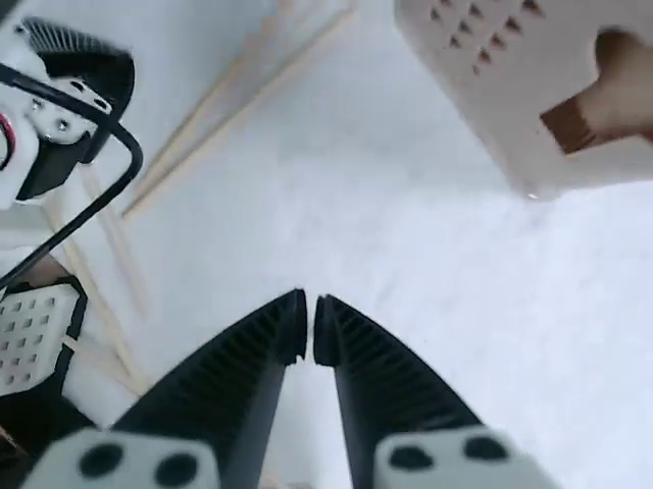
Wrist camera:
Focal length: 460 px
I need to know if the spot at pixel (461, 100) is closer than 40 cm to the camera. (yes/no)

Yes

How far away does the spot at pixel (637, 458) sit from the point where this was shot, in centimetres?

26.6

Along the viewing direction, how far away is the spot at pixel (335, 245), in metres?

0.259

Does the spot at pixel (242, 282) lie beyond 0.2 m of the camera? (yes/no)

Yes

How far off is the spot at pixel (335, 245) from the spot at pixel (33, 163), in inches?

5.8

